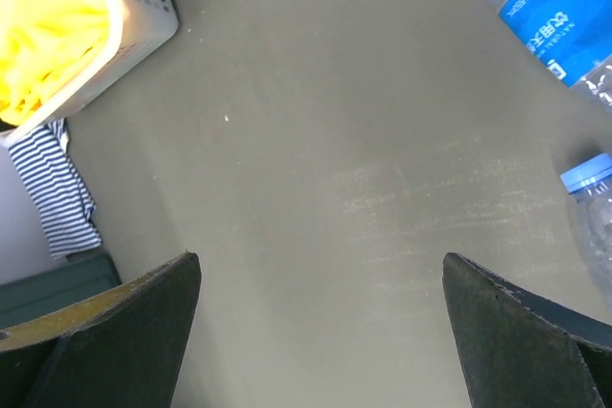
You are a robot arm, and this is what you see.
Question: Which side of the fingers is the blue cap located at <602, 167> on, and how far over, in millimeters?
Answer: 177 mm right.

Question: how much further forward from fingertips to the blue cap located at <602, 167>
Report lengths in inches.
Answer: Approx. 4.0 in.

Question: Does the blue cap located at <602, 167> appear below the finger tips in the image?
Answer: No.

